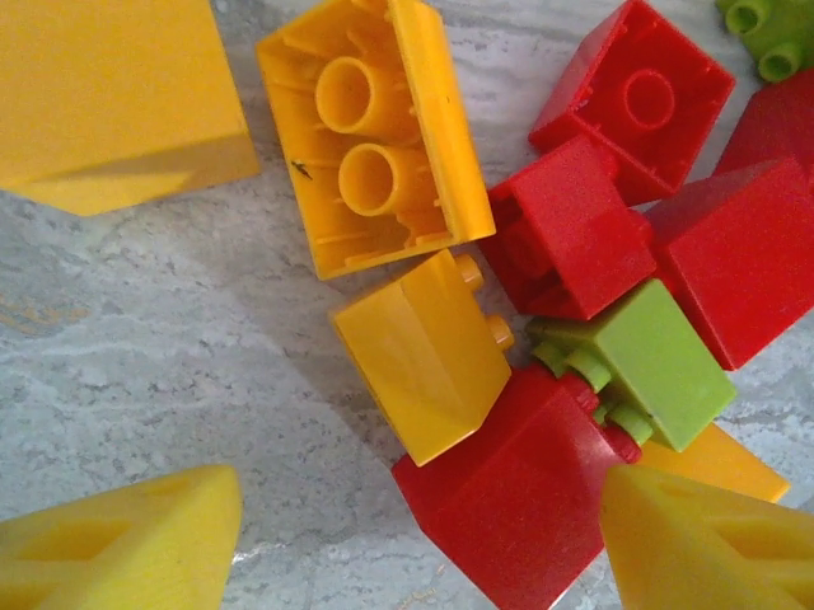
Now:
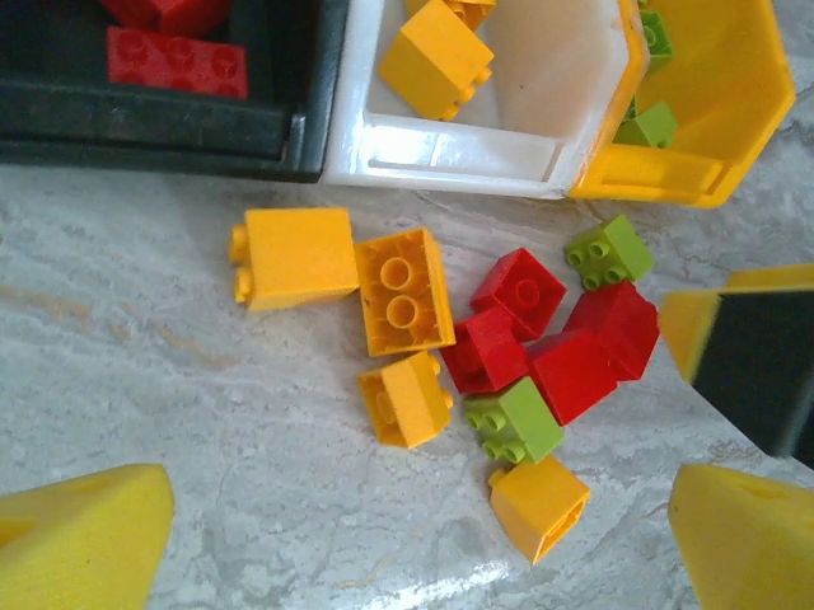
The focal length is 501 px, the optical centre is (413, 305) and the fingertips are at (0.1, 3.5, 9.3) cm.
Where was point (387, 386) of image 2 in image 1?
[351, 344]
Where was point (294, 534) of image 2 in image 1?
[242, 585]
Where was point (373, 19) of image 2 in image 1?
out of view
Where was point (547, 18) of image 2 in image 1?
out of view
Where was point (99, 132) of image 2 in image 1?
out of view
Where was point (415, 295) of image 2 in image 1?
[389, 139]
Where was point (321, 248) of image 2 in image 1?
[127, 64]
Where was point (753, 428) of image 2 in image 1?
out of view
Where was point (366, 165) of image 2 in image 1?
out of view
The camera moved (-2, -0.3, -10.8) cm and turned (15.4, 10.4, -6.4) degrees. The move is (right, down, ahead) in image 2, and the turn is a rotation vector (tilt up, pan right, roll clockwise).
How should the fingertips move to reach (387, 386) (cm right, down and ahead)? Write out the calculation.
Match in image 1: (351, 344)
Lens distortion: small
Corrected for the turn = (351, 344) rotated by (-15.4, -10.4, 6.4) degrees = (236, 477)
Parallax in x = 236 − 387 = -151 px
Pixels from centre = 236 − 413 = -177 px
Depth = (focal length × move right − pixels from centre × move ahead) ÷ parallax = (501 × (-2) − (-177) × (-10.8)) ÷ (-151) = (-1002 − 1911.6) ÷ (-151) = -2913.6 ÷ (-151) = 19.3 cm
Right of the camera = (x − centre x) × depth ÷ focal length = (387 − 413) × 19.3 ÷ 501 = -1.0 cm
Down from the camera = (y − centre y) × depth ÷ focal length = (386 − 305) × 19.3 ÷ 501 = 3.1 cm
From the fingertips = (right, down, depth) − fingertips = (-1.0, 3.1, 19.3) − (0.1, 3.5, 9.3) = (-1.1, -0.4, 10.0) cm
Between the fingers? no
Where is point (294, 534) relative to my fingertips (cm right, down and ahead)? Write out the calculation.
Match in image 1: (242, 585)
Lens distortion: small
Corrected for the turn = (242, 585) rotated by (-15.4, -10.4, 6.4) degrees = (24, 809)
Parallax in y = 809 − 534 = 275 px
Pixels from centre = 809 − 305 = 504 px
Depth = (focal length × move down − pixels from centre × move ahead) ÷ parallax = (501 × (-0.3) − 504 × (-10.8)) ÷ 275 = (-150.3 − (-5443.2)) ÷ 275 = 5292.9 ÷ 275 = 19.2 cm
Right of the camera = (x − centre x) × depth ÷ focal length = (294 − 413) × 19.2 ÷ 501 = -4.6 cm
Down from the camera = (y − centre y) × depth ÷ focal length = (534 − 305) × 19.2 ÷ 501 = 8.8 cm
From the fingertips = (right, down, depth) − fingertips = (-4.6, 8.8, 19.2) − (0.1, 3.5, 9.3) = (-4.7, 5.3, 9.9) cm
Between the fingers? no
